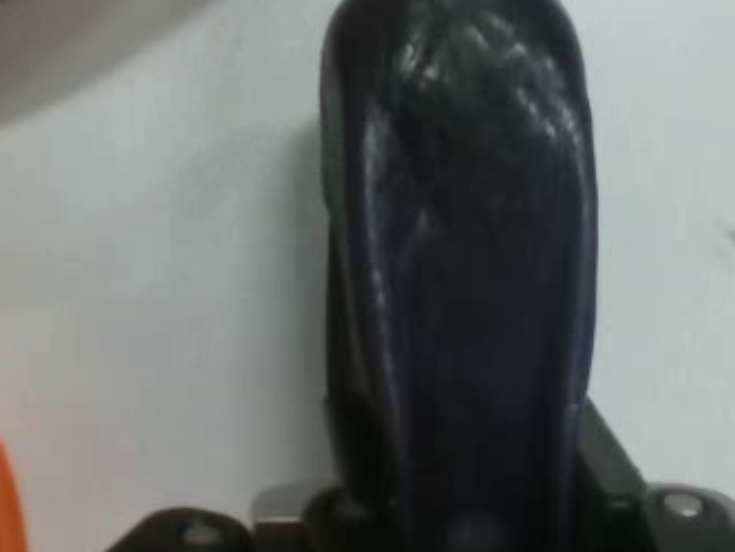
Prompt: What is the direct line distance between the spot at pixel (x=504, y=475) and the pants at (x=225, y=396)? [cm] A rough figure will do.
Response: I can't find the pants in this picture.

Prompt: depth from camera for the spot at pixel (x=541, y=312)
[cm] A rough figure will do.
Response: 16 centimeters.

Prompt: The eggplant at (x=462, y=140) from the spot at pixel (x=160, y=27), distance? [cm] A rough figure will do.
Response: I get 10 centimeters.

